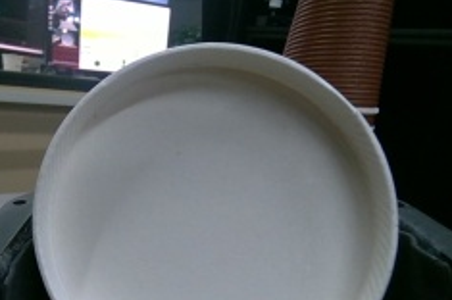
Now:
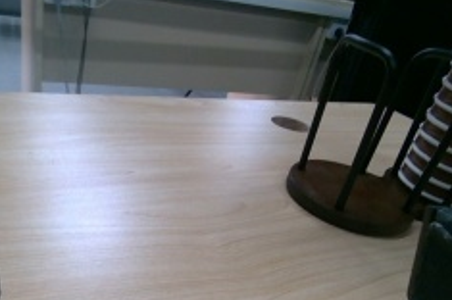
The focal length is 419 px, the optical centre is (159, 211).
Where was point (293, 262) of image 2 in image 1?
out of view
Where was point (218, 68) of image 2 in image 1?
hidden
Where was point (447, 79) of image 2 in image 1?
hidden
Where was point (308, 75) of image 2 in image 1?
hidden
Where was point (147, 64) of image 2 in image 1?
[17, 171]
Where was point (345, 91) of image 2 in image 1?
hidden
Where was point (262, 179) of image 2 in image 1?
out of view
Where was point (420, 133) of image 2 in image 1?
hidden
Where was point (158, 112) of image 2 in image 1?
out of view
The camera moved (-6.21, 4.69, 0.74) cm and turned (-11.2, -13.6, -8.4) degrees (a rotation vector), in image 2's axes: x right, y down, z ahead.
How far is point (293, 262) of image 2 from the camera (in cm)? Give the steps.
Same point in image 1: out of view, so can't triangulate
Depth by eye ≈ 27.9 cm
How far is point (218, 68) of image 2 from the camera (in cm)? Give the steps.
Same point in image 1: hidden, so can't triangulate
Depth by eye ≈ 172.9 cm
